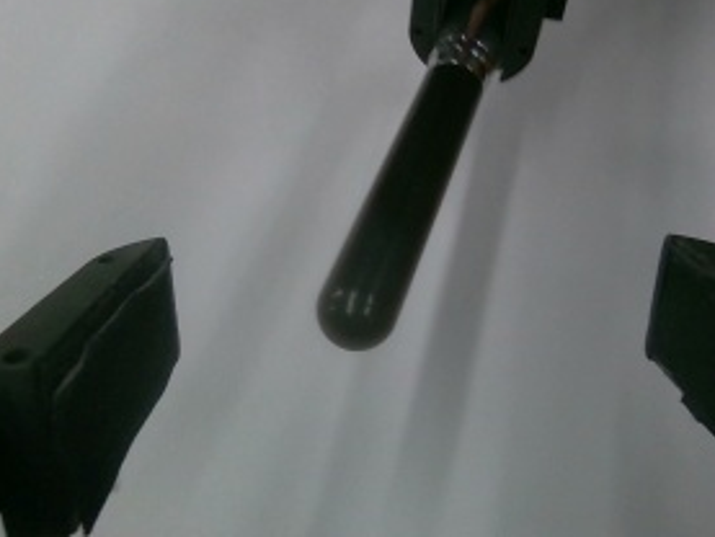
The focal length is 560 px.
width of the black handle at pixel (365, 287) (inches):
0.6
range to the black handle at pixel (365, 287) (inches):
4.2
